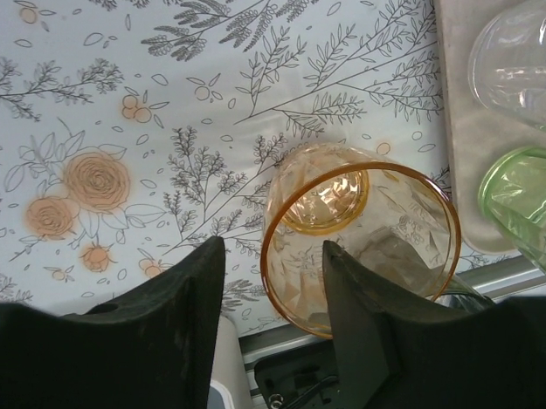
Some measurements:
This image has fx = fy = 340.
(1) Checking: how far is the amber tumbler at (x=326, y=199) from my camera right now?
Solution: 21.6 cm
(2) Is the spot at (x=201, y=201) set back farther from the camera than the spot at (x=115, y=31)? True or false?
Solution: true
(3) I'm checking: the spot at (x=197, y=63) further than 8 cm from the camera? True or false?
Solution: true
(4) The spot at (x=506, y=286) is further than the spot at (x=388, y=65) by how much?
Solution: 7.1 cm
(5) In this picture, how far from the camera is the spot at (x=390, y=99)?
Solution: 20.5 cm
(6) please estimate depth for the spot at (x=312, y=278)
Solution: 19.3 cm
(7) What's the straight distance from the amber tumbler at (x=326, y=199) over to the spot at (x=115, y=31)?
Solution: 15.2 cm
